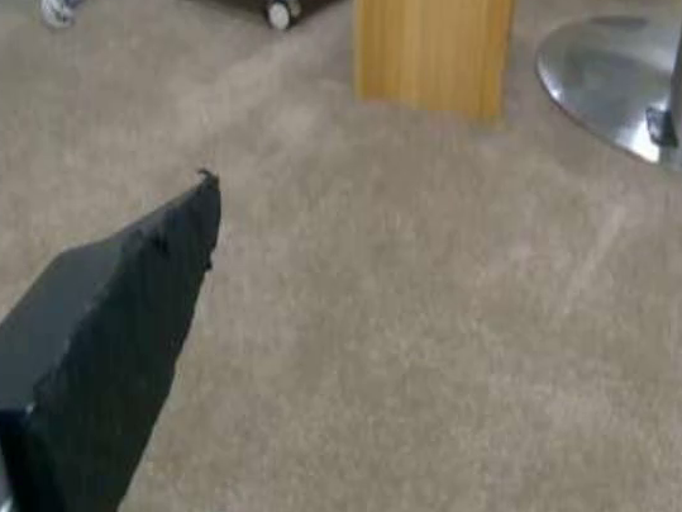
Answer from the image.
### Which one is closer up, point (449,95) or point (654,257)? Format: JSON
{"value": "point (654,257)"}

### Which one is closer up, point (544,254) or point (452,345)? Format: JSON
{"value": "point (452,345)"}

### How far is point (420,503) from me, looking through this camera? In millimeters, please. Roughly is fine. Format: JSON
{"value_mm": 486}

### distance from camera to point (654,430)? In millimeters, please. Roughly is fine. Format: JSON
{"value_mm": 519}

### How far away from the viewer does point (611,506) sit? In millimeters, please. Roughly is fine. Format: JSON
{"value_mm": 472}

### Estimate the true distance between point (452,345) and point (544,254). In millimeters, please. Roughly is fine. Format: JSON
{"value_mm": 168}

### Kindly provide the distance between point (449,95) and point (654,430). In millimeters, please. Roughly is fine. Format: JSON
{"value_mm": 505}

